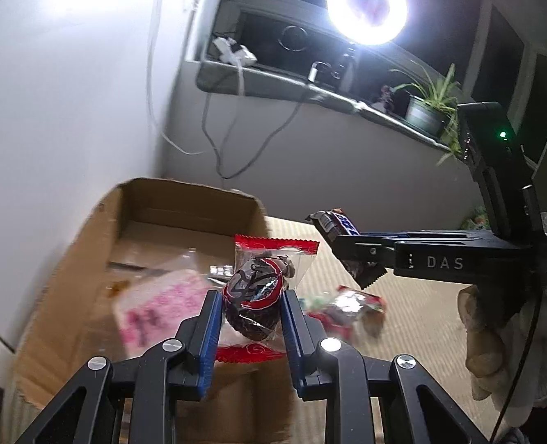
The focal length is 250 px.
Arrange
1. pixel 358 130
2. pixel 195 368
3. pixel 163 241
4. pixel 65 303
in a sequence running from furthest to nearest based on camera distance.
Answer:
1. pixel 358 130
2. pixel 163 241
3. pixel 65 303
4. pixel 195 368

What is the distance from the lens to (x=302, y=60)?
1197 millimetres

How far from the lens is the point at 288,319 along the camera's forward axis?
98 mm

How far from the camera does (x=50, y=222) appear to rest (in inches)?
7.12

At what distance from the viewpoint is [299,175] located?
0.72m

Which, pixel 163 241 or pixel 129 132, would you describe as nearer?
pixel 163 241

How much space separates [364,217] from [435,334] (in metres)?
0.57

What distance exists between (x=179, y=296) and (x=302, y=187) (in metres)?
0.61

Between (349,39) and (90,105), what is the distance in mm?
754

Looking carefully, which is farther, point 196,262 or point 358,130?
point 358,130

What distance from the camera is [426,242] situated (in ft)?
0.37

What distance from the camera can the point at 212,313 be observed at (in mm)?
98

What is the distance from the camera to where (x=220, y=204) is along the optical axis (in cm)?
29.6

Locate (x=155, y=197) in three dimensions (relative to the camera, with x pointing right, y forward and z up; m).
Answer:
(-0.141, 0.279, 0.030)

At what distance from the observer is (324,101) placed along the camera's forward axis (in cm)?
59.5

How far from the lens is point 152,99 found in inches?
16.24

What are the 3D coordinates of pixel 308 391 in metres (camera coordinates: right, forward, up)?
(0.012, 0.065, -0.052)

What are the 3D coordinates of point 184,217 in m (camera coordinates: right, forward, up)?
(-0.110, 0.299, 0.006)

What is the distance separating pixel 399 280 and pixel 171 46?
0.61m

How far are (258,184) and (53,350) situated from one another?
2.140ft

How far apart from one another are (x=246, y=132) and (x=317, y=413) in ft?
2.02

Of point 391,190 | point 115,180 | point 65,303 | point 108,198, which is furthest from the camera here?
point 391,190
